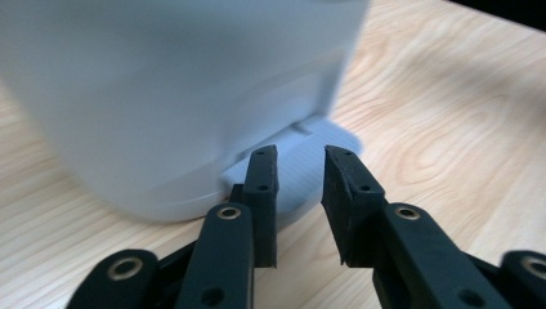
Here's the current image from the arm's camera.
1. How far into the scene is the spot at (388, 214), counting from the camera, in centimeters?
7.0 centimeters.
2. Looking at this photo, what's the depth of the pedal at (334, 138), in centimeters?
14.6 centimeters.
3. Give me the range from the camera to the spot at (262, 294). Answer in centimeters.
12.1 centimeters.
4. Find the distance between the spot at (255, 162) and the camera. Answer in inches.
3.7 inches.
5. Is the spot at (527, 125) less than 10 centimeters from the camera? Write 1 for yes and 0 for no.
0
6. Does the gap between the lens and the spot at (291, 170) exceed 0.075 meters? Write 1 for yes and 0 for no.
1
